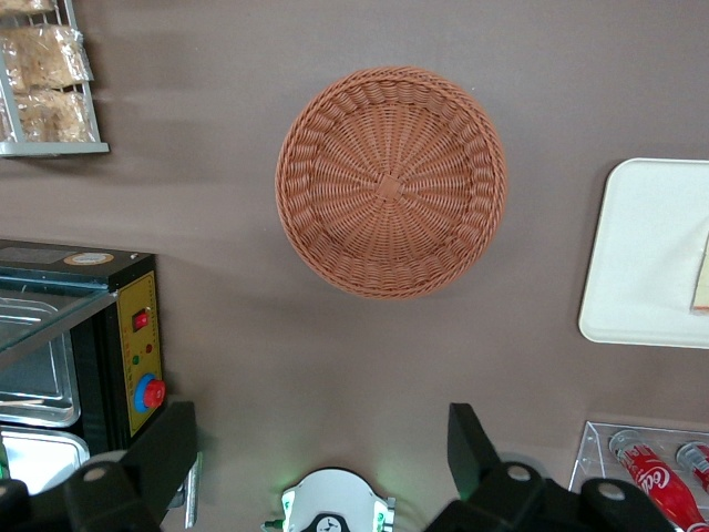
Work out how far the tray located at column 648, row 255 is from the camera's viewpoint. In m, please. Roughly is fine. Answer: About 0.60 m
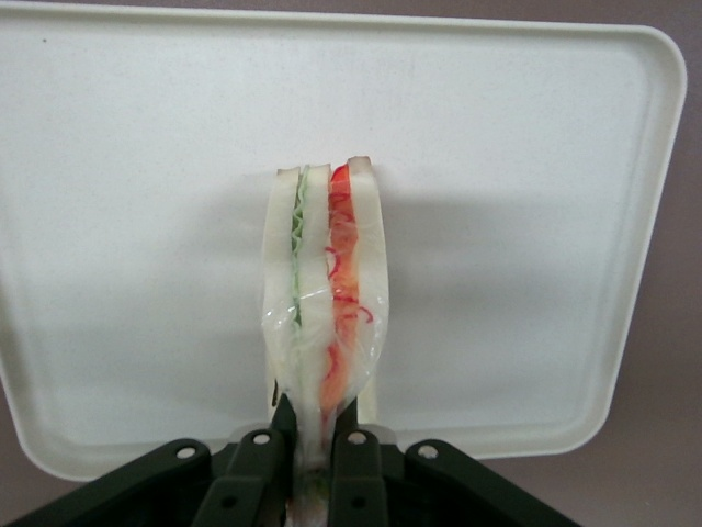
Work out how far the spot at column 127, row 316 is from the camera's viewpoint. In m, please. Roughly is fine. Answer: About 0.25 m
